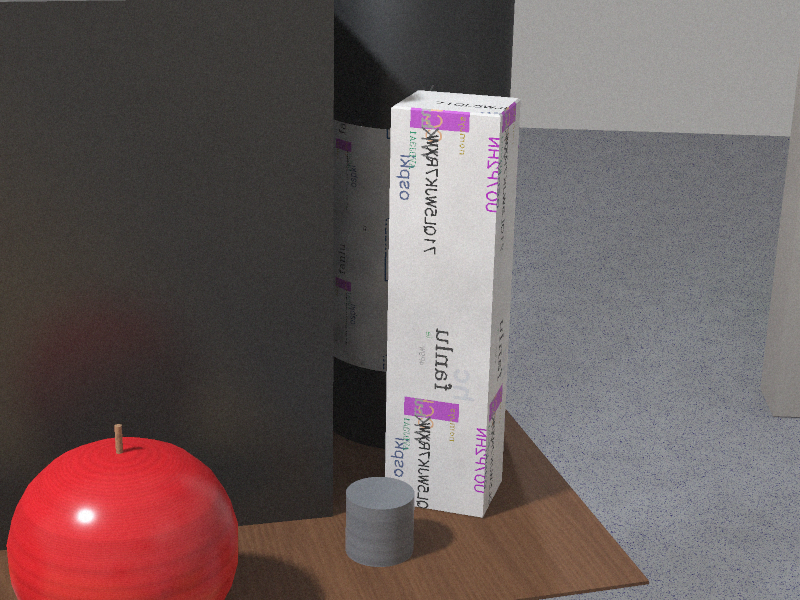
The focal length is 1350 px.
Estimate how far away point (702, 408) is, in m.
2.752
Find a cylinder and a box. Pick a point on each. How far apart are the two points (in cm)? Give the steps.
Cylinder: at (379, 521), depth ≈ 53.7 cm
Box: at (450, 295), depth ≈ 55.3 cm
Difference in the image plane ≈ 9.4 cm
Depth difference = 55.3 − 53.7 = 1.6 cm
Distance = √(difference in the image plane² + depth difference²) = √(9.4² + 1.6²) = 9.5 cm
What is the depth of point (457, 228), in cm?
54.2
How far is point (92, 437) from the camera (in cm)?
54.3
